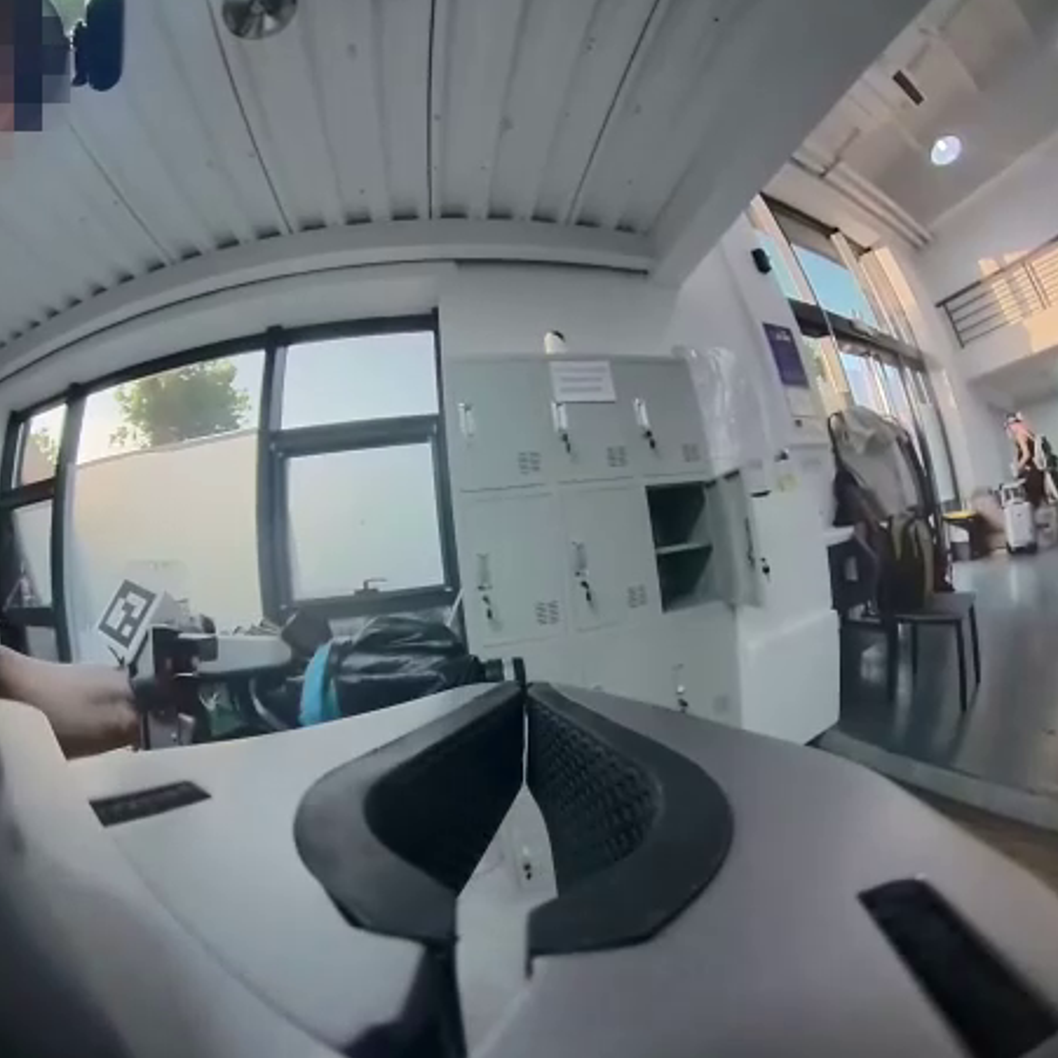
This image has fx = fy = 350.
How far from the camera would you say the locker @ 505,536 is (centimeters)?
102.0 cm
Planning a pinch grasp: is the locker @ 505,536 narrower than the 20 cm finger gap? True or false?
false
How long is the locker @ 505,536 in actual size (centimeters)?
43.1 cm
